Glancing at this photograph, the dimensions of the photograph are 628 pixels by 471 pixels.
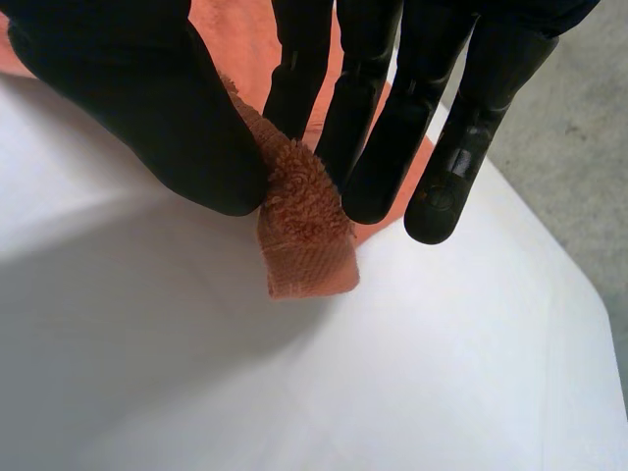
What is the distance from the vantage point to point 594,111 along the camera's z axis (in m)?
0.505

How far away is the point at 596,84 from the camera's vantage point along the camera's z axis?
494mm

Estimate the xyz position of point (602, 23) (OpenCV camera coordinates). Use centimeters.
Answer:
(35.9, -25.7, 47.1)

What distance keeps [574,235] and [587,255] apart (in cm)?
3.6

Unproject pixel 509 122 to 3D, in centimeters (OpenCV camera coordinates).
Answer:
(28.9, -16.0, 55.7)

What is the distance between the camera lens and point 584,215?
0.551m

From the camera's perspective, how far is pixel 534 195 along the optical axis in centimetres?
57.5

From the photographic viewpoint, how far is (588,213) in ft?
1.797

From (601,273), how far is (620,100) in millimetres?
244

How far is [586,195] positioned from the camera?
1.776 feet

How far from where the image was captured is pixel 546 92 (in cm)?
52.4

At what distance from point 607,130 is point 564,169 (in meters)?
0.068

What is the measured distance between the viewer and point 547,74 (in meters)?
0.516

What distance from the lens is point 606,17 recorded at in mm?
467

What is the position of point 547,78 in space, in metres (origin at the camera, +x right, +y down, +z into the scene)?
(0.320, -0.208, 0.518)

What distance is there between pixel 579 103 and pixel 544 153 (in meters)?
0.075

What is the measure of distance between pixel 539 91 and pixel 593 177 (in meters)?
0.140
